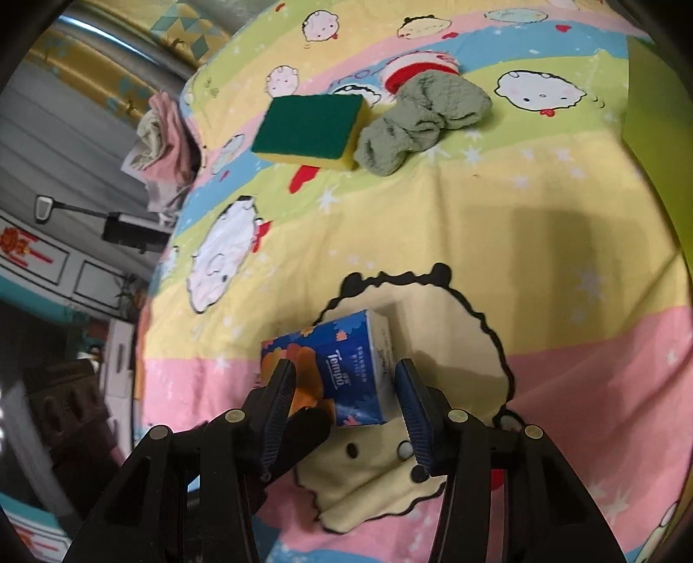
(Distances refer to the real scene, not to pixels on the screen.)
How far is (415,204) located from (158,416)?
1.296 feet

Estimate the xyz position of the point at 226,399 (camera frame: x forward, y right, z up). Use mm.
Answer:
(200, -101, -88)

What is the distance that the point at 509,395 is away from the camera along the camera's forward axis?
91 mm

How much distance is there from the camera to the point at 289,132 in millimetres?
184

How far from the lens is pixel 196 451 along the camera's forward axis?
0.06 m

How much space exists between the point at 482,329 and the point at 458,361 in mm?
18

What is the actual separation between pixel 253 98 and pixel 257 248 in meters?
0.41

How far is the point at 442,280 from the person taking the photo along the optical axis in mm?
128

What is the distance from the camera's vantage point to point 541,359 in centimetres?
8.8

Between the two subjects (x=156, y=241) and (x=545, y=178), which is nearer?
(x=545, y=178)

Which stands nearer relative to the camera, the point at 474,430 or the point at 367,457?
the point at 474,430

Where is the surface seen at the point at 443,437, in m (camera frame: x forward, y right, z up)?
(0.070, 0.030, -0.043)

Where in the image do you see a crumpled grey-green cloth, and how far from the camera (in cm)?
(422,121), 13.4 cm

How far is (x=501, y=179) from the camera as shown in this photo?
0.404 feet

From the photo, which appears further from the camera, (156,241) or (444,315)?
(156,241)

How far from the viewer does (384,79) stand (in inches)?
7.22

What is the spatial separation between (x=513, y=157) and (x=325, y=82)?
13.58 inches

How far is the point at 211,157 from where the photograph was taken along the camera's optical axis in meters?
0.50
